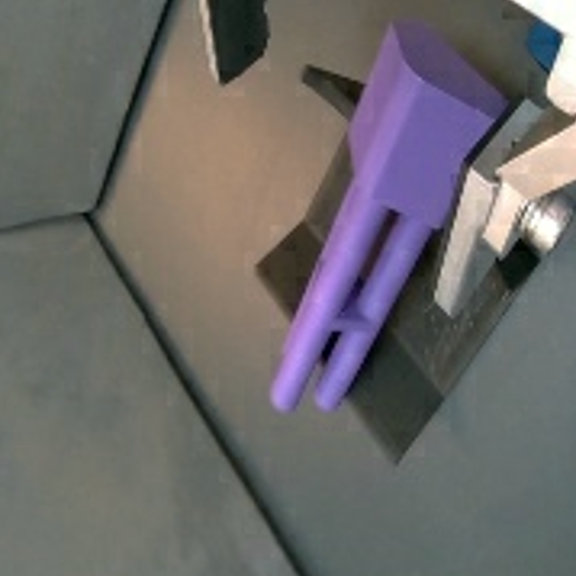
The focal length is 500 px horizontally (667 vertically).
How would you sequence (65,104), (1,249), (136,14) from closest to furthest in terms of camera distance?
1. (136,14)
2. (65,104)
3. (1,249)

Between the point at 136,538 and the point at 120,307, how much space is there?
0.139m

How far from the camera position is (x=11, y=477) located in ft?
1.269

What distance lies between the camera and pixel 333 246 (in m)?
0.222

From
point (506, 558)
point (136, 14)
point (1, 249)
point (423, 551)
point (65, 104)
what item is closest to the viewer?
point (506, 558)

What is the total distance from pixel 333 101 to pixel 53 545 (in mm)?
307

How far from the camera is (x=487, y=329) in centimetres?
26.4

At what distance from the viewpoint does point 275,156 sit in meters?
0.338

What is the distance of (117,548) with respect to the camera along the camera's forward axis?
366 mm

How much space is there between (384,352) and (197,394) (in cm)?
17.4

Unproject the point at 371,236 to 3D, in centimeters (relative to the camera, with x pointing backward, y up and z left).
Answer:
(-20.8, 1.6, -3.5)

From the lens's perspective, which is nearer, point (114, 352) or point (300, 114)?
point (300, 114)

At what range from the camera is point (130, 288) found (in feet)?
1.437

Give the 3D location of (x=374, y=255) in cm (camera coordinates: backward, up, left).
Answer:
(-24.8, 1.2, -4.3)

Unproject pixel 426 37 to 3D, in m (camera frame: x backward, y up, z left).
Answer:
(-0.200, 0.077, -0.057)

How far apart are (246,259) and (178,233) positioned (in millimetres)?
69

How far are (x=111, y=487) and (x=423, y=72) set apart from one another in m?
0.319

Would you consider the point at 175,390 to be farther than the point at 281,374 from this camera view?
Yes

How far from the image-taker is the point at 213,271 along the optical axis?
14.99 inches

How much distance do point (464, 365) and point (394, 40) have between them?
0.147 m

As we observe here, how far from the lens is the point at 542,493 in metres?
0.264

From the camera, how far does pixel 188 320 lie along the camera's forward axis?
402 mm

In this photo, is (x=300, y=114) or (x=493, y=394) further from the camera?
(x=300, y=114)
